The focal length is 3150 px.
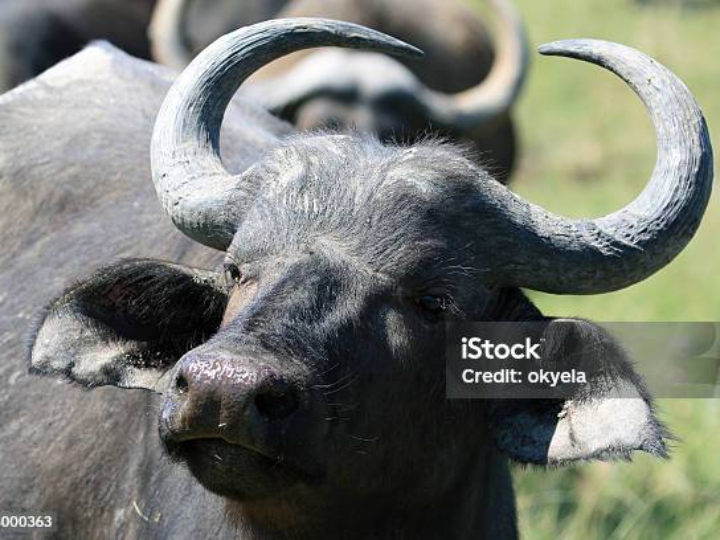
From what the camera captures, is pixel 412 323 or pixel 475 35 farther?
pixel 475 35

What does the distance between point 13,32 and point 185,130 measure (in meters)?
15.3

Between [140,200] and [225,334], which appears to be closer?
[225,334]

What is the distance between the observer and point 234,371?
7271 mm

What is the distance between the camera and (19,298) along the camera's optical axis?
1095 centimetres

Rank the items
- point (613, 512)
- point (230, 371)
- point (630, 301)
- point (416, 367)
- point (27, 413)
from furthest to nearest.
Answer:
1. point (630, 301)
2. point (613, 512)
3. point (27, 413)
4. point (416, 367)
5. point (230, 371)

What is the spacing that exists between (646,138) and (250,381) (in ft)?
91.9

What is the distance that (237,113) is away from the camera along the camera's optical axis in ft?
40.3

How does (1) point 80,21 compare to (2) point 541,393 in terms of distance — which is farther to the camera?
(1) point 80,21

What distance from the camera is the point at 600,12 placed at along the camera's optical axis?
44.8 meters

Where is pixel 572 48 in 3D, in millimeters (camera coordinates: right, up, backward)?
(598, 624, -8880)

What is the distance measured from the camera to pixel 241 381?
725 centimetres

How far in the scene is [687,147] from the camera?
8668 millimetres

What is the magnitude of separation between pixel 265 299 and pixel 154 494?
1898 millimetres

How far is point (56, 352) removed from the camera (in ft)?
30.5

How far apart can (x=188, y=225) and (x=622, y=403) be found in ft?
4.82

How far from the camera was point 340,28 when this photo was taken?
921cm

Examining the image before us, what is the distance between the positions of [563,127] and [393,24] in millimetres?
10604

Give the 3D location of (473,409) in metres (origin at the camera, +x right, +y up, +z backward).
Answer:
(0.32, -0.40, -9.03)

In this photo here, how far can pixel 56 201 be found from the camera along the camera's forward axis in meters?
11.4

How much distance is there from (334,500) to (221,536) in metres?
0.85

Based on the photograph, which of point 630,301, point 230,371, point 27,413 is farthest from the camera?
point 630,301

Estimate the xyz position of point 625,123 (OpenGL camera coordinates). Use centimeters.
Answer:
(303, 167, -3599)
